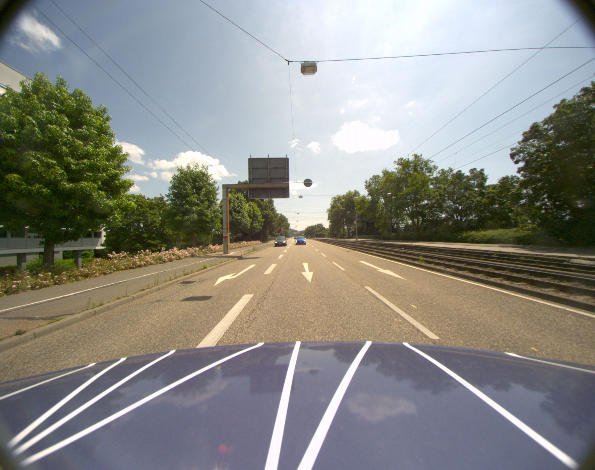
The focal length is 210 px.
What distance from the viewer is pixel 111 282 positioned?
25.3 ft

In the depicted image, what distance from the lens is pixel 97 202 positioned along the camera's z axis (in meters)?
7.86

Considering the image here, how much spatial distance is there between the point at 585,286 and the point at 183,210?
2120 cm

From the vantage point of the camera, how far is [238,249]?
25.6 m

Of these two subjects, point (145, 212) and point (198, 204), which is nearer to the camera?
point (198, 204)

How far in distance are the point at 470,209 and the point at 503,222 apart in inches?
327

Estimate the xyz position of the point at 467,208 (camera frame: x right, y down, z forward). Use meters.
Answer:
(24.35, -4.12, 30.23)

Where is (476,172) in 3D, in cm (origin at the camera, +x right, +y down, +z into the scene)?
(2888, -1058, 3387)

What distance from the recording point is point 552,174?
16.2m

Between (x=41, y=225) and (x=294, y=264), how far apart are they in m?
10.2

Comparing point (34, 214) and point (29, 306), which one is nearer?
point (29, 306)

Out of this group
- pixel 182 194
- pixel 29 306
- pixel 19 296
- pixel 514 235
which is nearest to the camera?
pixel 29 306

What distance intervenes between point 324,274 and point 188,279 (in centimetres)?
543

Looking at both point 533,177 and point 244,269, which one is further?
point 533,177

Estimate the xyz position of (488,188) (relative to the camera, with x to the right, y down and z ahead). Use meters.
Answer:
(28.84, -7.31, 31.70)

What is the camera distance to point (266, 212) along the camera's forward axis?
46.6m

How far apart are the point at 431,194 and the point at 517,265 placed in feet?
103

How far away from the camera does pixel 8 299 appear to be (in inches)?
224

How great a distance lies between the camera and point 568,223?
1778cm

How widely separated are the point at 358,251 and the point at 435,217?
30.2 meters

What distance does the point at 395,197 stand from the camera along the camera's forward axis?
47.9 meters

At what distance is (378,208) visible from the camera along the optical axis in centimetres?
5669

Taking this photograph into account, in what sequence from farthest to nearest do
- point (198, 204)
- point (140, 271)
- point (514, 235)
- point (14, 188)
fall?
point (514, 235), point (198, 204), point (140, 271), point (14, 188)
